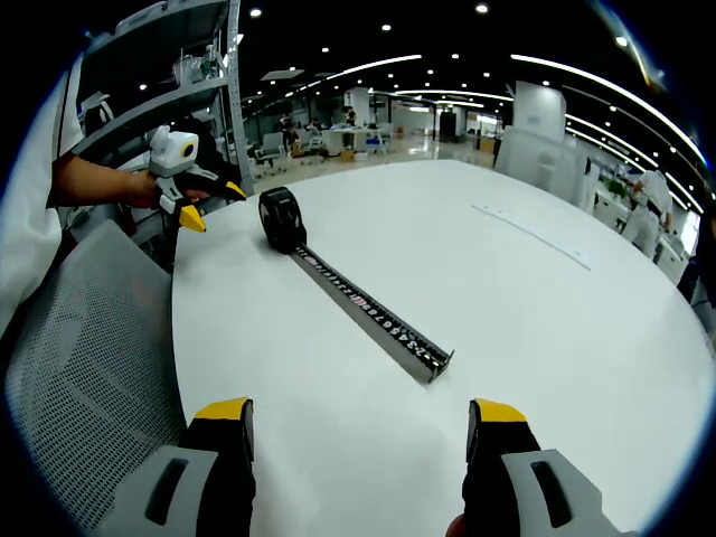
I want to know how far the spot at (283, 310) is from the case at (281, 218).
13.7 cm.
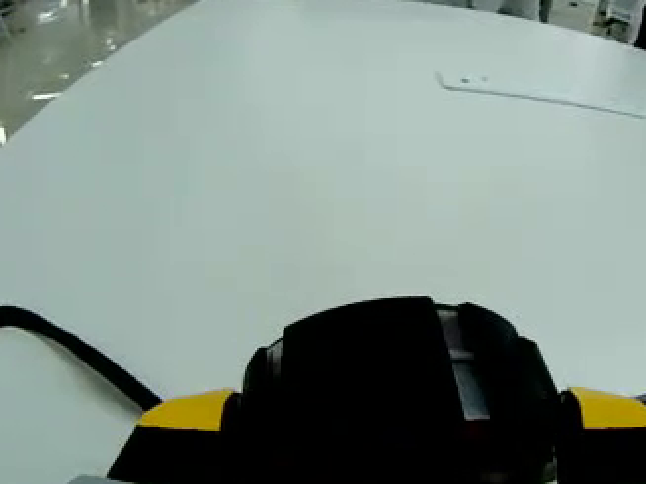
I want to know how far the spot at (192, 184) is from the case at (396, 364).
23.1 cm.
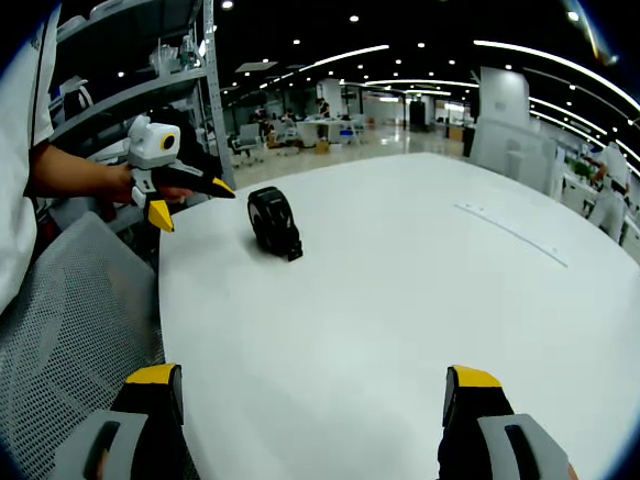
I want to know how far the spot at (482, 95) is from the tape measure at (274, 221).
458.6 cm.
